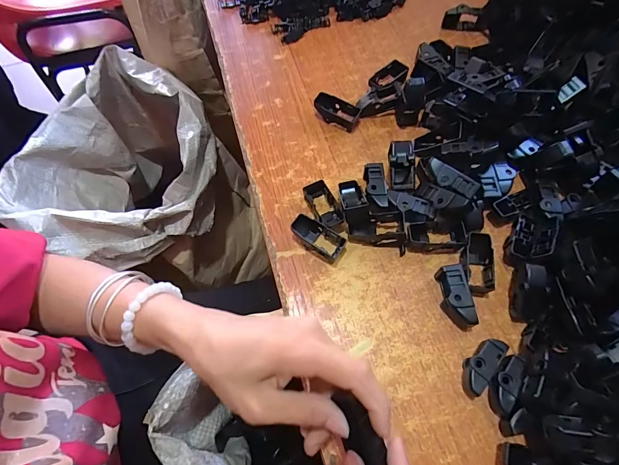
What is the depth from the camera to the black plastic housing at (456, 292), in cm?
29.1
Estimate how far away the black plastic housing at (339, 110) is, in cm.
38.2
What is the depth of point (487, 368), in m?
0.26
